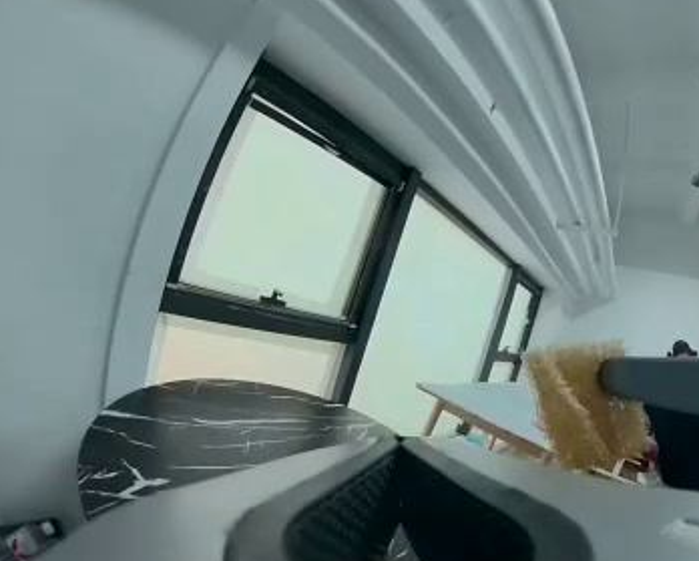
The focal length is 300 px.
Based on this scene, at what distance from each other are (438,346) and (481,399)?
62.4 cm

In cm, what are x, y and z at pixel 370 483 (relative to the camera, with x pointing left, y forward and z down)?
(-0.5, 8.5, 6.5)

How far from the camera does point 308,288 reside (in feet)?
4.58

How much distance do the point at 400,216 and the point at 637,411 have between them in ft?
4.77

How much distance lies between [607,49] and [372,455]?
284.5 centimetres

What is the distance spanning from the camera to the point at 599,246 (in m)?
2.06

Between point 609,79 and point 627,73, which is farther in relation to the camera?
point 609,79

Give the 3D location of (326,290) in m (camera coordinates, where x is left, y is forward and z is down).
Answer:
(0.112, 1.457, 0.048)

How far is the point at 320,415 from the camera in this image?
87.5 centimetres

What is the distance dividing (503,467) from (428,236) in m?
1.80

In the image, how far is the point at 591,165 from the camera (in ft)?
3.75

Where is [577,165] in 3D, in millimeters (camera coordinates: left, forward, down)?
(-1104, 1188, -586)

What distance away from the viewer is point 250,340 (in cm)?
124.5

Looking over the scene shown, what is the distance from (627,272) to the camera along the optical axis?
3127 millimetres

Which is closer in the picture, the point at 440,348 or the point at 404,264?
the point at 404,264

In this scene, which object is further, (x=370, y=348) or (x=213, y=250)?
(x=370, y=348)

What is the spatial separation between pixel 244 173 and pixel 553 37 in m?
1.15

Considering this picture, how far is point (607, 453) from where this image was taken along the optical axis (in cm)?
13.2

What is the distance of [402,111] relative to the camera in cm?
106.0

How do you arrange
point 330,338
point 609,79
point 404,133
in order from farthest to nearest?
point 609,79 > point 330,338 > point 404,133

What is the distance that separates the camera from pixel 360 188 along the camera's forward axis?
1446 millimetres

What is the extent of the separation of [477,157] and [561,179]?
52.3cm

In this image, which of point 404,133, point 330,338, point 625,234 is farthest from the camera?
point 625,234
